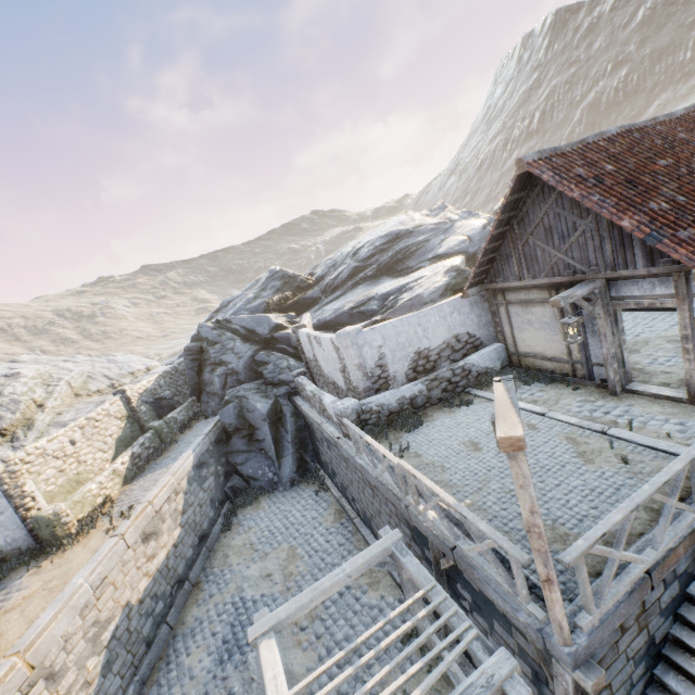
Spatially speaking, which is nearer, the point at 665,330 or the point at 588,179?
the point at 588,179

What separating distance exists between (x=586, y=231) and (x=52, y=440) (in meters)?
17.5

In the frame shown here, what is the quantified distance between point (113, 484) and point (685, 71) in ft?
327

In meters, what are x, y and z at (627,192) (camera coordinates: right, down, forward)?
(5.62, -3.11, 6.99)

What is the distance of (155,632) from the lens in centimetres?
1012

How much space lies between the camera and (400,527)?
8656 mm

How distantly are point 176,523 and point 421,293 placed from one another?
12862 mm

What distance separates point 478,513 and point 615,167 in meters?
7.92

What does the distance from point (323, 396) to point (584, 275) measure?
8738 millimetres

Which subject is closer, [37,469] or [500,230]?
[500,230]

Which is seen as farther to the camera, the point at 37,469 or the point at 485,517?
the point at 37,469

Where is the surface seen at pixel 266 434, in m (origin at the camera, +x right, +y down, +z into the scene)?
(-3.77, 4.08, 16.20)

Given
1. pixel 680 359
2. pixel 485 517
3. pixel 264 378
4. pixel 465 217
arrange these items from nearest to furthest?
pixel 485 517 → pixel 680 359 → pixel 264 378 → pixel 465 217

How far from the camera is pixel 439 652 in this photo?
15.9 feet

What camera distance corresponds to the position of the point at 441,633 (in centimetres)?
757

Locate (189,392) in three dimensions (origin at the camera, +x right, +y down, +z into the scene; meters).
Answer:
(-9.29, 2.65, 20.42)

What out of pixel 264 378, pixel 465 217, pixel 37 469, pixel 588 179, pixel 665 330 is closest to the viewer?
pixel 588 179

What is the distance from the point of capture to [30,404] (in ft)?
58.7

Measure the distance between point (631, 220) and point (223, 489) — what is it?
660 inches

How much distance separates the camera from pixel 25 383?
63.0ft

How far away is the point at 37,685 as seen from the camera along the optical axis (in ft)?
23.4

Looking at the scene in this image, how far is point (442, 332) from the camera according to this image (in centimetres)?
1153

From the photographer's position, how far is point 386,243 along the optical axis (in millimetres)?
25516
